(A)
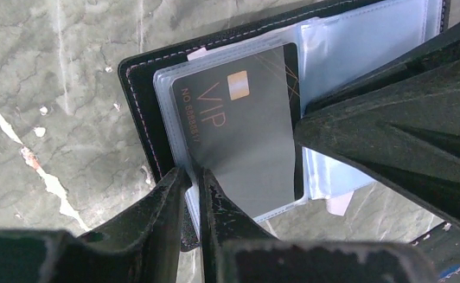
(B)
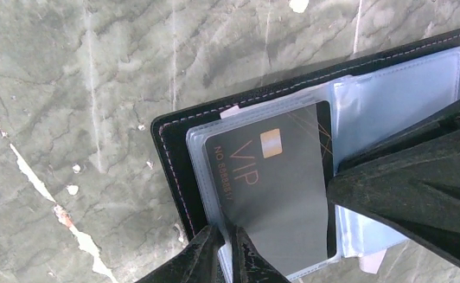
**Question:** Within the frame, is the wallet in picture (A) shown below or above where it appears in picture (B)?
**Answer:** Above

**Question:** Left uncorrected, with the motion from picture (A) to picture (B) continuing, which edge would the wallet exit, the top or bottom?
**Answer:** Bottom

